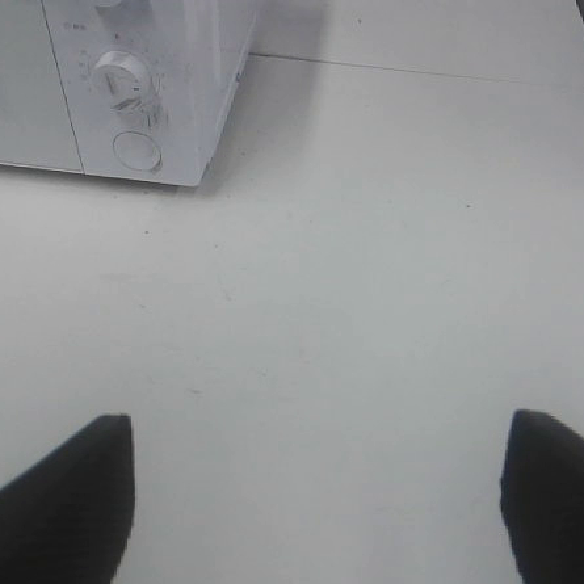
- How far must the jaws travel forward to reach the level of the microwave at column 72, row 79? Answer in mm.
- 387 millimeters
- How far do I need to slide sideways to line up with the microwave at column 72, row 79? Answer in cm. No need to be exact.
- Left 17 centimeters
